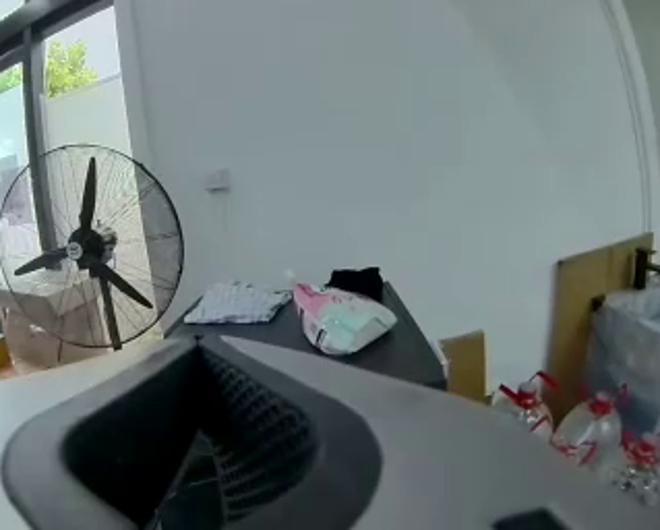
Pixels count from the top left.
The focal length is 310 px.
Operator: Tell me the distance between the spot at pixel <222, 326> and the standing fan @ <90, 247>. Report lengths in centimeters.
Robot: About 65.0 centimeters.
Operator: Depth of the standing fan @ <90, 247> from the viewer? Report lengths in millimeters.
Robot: I'd say 957 millimeters.
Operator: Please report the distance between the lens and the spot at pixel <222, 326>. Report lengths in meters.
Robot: Estimated at 0.848 meters.
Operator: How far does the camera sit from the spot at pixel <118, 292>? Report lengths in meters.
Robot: It's about 1.174 meters away.
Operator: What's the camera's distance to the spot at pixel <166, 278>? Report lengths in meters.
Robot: It's 1.181 meters away.
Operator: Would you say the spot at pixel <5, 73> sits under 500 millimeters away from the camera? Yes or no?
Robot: No
